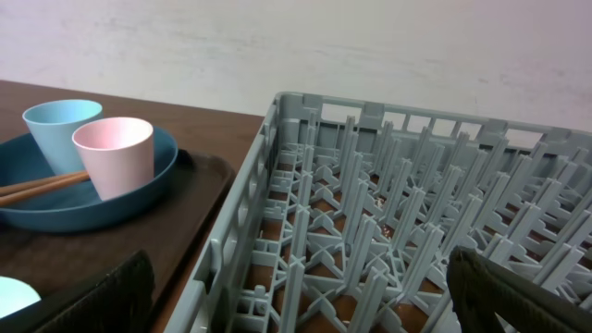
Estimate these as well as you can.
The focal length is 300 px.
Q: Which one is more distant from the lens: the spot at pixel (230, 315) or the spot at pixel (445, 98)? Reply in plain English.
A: That's the spot at pixel (445, 98).
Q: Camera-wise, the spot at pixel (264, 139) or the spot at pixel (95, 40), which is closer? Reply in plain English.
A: The nearer one is the spot at pixel (264, 139).
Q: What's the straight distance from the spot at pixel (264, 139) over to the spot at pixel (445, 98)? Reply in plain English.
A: My estimate is 40.0 cm.
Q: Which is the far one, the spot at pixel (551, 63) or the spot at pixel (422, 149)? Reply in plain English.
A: The spot at pixel (551, 63).
